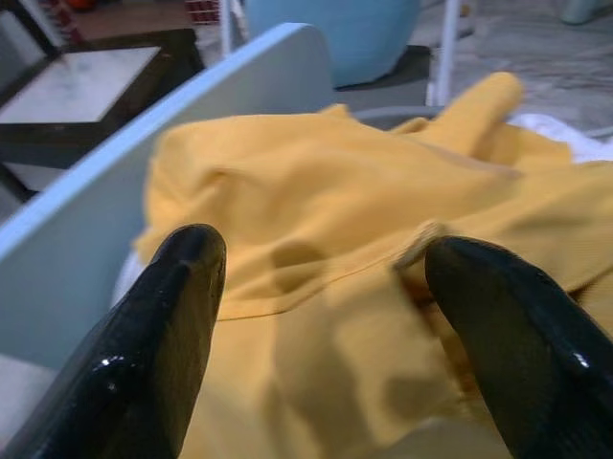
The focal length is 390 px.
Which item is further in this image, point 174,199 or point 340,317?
point 174,199

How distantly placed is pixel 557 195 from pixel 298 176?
0.094m

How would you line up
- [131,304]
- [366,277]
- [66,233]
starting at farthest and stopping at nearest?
[66,233]
[366,277]
[131,304]

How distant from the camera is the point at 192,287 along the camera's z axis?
0.243ft

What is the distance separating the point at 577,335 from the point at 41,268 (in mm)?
294

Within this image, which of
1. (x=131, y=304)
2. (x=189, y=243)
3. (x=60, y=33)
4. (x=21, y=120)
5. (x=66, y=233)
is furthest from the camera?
(x=60, y=33)

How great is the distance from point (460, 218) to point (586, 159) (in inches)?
7.46

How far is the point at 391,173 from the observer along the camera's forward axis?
150mm

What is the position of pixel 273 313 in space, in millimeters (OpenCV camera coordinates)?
(-12, 28, 133)

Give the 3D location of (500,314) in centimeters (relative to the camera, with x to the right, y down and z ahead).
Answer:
(3.7, 1.6, 7.4)

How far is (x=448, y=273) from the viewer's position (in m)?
0.095

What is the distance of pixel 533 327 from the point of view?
0.065m

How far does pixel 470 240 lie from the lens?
0.093m

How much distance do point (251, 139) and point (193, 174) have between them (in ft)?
0.101

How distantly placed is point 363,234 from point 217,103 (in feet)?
0.777

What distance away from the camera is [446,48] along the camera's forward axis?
2.252 feet

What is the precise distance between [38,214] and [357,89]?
57.6 cm

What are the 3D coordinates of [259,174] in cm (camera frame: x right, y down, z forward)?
(-2.0, -2.2, 15.2)

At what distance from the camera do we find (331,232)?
135 millimetres

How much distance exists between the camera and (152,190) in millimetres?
213

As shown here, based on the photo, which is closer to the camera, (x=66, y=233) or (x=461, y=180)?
(x=461, y=180)

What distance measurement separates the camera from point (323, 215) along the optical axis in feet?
0.458

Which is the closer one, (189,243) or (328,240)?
(189,243)
